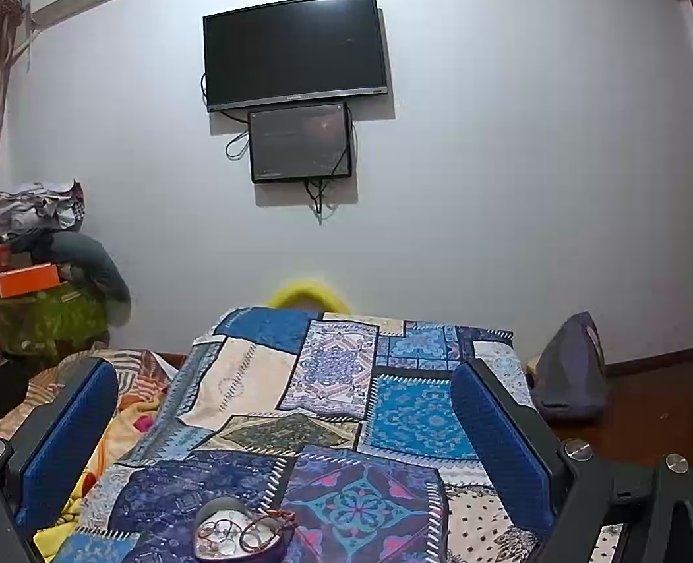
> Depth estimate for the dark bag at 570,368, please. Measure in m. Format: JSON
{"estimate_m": 1.42}
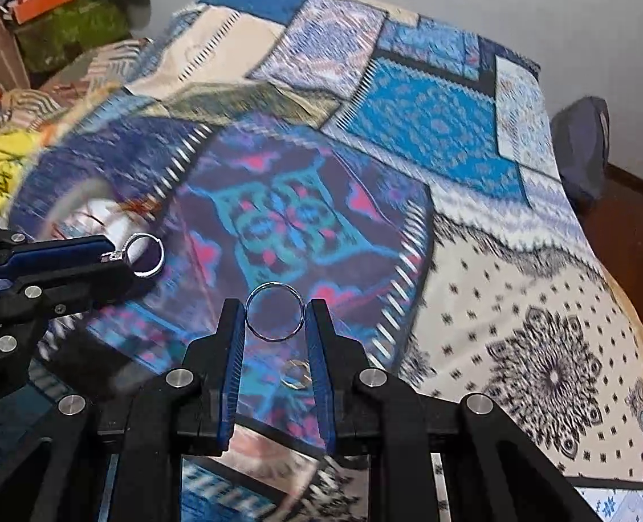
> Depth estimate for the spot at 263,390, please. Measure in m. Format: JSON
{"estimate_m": 0.20}
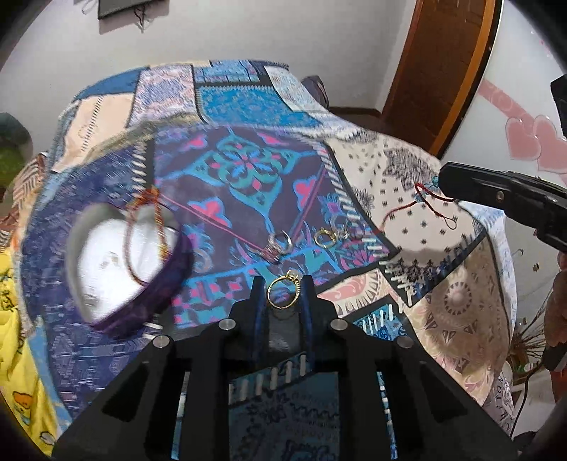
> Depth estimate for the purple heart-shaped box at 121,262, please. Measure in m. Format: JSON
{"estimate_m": 0.12}
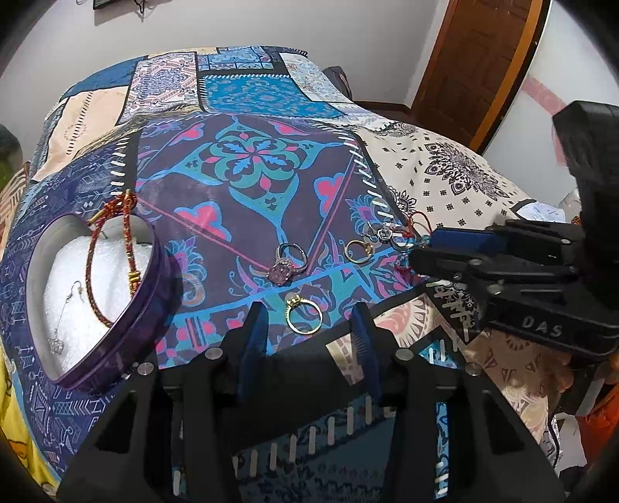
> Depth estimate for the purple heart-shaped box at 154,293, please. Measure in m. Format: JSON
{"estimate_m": 0.09}
